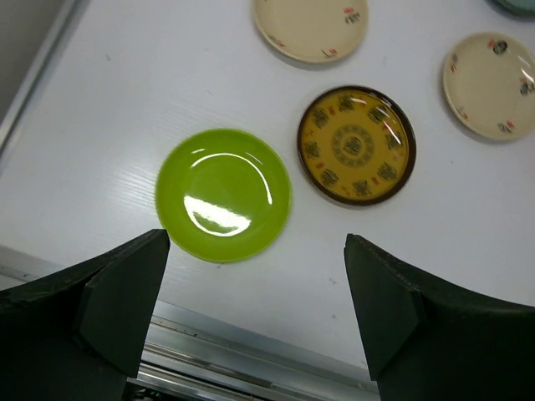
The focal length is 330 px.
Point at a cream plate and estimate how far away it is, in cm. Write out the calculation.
Location: (313, 31)
Edge pixels: (260, 31), (364, 31)
Size in the image = 364 - 260 = 104 px
Actual size: about 13.8 cm
Depth = focal length * actual size / size in the image = 330 * 13.8 / 104 = 43.8 cm
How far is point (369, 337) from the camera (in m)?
0.113
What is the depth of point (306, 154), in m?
0.392
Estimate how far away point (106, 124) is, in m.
0.373
